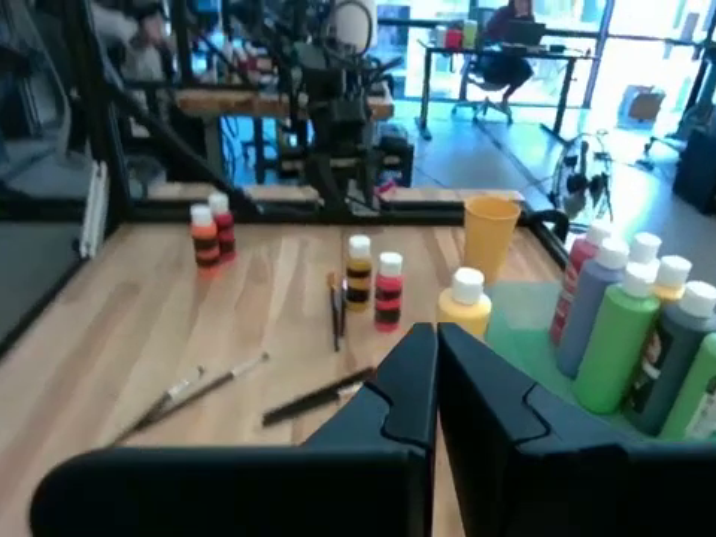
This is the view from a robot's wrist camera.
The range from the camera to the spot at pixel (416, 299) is six hundred sixty-six millimetres.
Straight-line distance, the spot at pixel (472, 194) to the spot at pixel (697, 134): two thousand nine hundred fifty-seven millimetres.
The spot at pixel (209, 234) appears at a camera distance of six hundred eighty-two millimetres.
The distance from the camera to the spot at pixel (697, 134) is three thousand millimetres.
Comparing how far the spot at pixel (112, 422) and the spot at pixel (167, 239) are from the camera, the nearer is the spot at pixel (112, 422).
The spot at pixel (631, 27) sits four thousand one hundred eighty-six millimetres from the camera.
